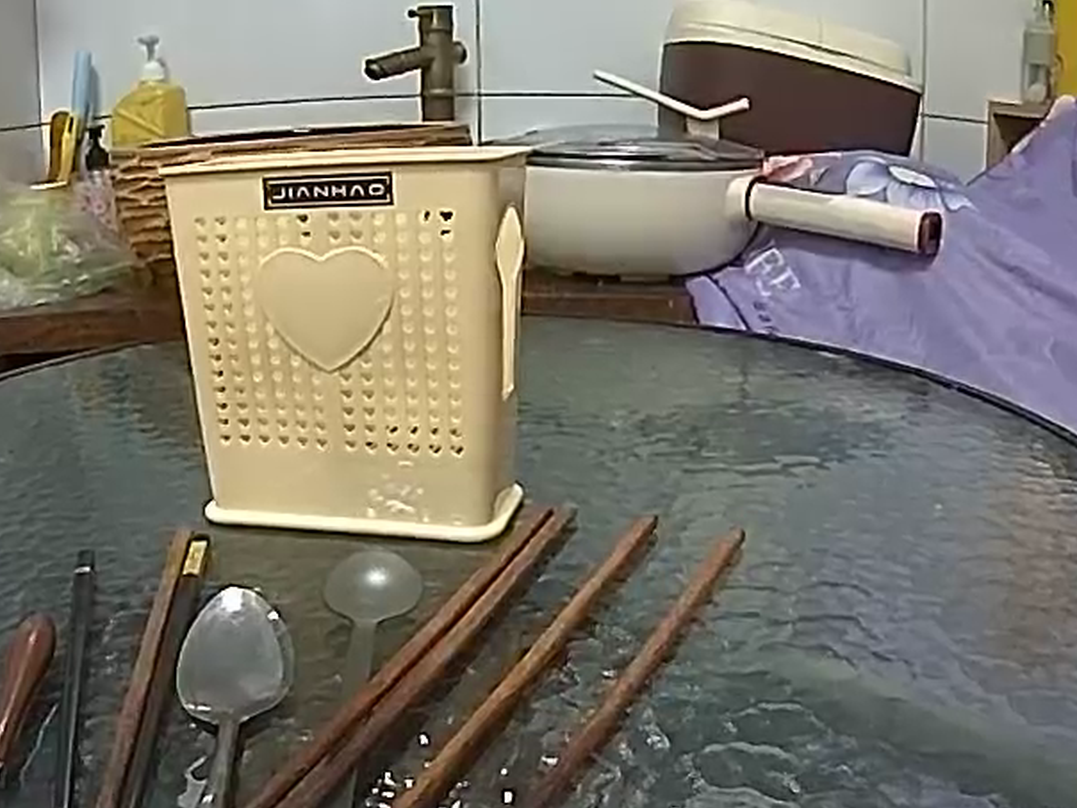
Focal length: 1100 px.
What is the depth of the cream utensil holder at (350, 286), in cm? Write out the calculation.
True span ~ 13.5 cm
Opposite edges: (188, 340), (516, 345)
Span in the image = sqrt((516 - 188)**2 + (345 - 340)**2) = 328 px
Depth = focal length * true span / span in the image = 1100 * 13.5 / 328 = 45.3 cm
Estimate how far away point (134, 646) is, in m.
0.37
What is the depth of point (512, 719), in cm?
32.6
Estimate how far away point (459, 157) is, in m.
0.38
